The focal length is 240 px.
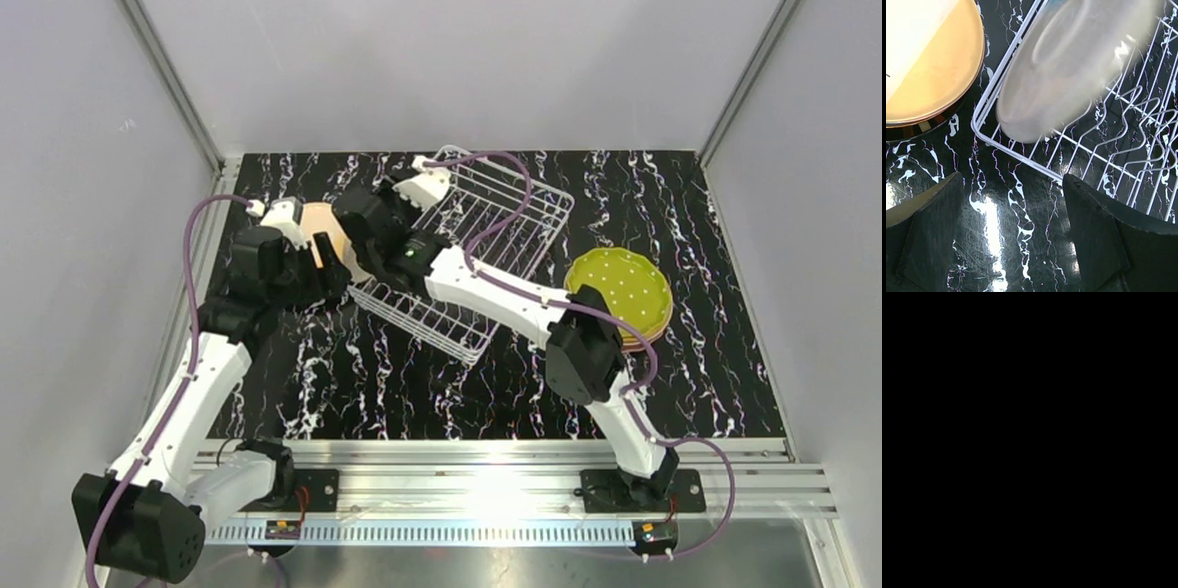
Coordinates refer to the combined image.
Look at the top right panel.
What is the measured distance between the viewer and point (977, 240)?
31.6cm

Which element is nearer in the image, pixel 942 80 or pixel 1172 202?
pixel 942 80

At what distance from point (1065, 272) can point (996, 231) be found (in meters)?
0.129

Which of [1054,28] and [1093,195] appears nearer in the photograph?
[1093,195]

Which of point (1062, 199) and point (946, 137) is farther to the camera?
point (1062, 199)

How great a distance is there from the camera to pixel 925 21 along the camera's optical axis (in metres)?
0.260

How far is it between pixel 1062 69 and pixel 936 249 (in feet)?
0.468

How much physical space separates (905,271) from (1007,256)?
0.289 meters

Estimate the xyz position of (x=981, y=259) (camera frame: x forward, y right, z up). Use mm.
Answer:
(315, -68, -154)

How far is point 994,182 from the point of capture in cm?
33.2

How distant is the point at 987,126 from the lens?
1.103ft

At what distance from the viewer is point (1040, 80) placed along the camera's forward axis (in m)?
0.195

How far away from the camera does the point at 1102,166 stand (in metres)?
0.403

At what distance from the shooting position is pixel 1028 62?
0.219 m

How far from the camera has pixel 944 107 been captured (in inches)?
10.29

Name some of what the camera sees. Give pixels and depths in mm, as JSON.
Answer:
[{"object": "peach plate", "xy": [914, 67], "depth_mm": 252}, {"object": "rack", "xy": [1138, 143], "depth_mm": 438}]

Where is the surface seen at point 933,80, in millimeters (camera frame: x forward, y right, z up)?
(259, -110, 74)

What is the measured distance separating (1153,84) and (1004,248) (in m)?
0.397
